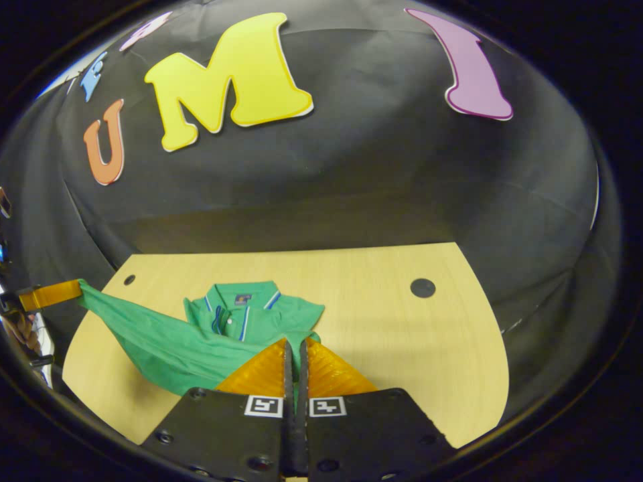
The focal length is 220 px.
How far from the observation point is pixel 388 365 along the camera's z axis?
268 millimetres

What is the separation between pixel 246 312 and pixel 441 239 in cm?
47.6

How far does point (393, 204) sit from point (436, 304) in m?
0.23

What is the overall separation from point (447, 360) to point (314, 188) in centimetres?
41.5

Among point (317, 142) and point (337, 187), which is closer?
point (317, 142)

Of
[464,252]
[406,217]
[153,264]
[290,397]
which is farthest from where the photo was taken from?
[153,264]

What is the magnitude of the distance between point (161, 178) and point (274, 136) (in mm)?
302

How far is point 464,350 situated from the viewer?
257 millimetres

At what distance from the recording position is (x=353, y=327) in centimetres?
34.0

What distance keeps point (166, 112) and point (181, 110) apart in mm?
46

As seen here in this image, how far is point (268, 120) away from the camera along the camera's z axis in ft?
0.98

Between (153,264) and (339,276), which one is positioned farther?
(153,264)

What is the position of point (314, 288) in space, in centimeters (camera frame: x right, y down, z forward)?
(-1.3, 10.9, 42.8)

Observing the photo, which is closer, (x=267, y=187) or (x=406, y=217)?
(x=267, y=187)

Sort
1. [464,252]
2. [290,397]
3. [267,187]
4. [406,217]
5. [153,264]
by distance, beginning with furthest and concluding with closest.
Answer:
1. [153,264]
2. [464,252]
3. [406,217]
4. [267,187]
5. [290,397]

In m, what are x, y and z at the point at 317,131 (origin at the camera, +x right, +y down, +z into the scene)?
(-0.001, -0.202, 0.307)

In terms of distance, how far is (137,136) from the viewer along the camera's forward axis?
307mm

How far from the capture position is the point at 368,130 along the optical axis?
0.970 ft

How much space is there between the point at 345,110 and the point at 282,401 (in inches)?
14.85

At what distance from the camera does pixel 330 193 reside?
1.271ft

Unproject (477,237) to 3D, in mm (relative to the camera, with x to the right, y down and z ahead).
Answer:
(387, -12, 426)

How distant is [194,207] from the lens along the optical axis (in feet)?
1.39

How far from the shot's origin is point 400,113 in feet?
0.87
